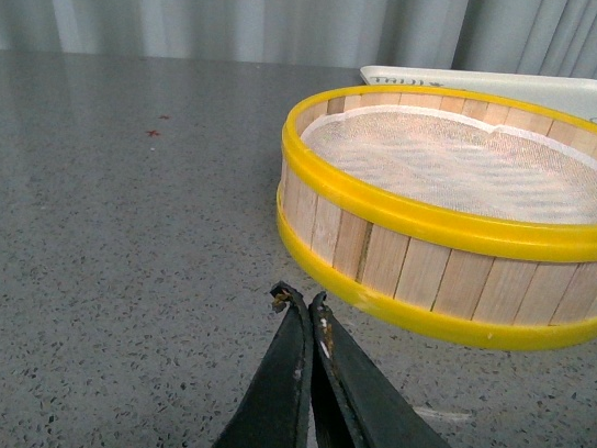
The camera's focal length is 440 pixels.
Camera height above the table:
153mm.
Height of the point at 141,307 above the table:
0mm.
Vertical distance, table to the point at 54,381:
0mm.
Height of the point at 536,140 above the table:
44mm.
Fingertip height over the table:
81mm.
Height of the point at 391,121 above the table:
41mm.
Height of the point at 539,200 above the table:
28mm.
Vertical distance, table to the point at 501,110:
58mm.
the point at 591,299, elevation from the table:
29mm.
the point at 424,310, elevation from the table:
15mm.
